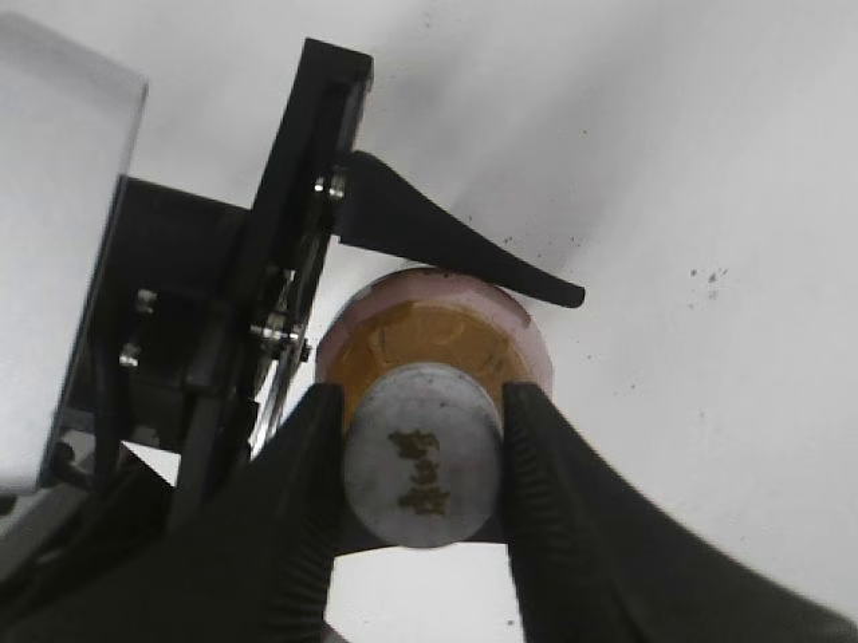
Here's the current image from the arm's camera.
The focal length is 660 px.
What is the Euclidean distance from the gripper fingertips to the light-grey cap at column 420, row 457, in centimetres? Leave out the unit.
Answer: 1
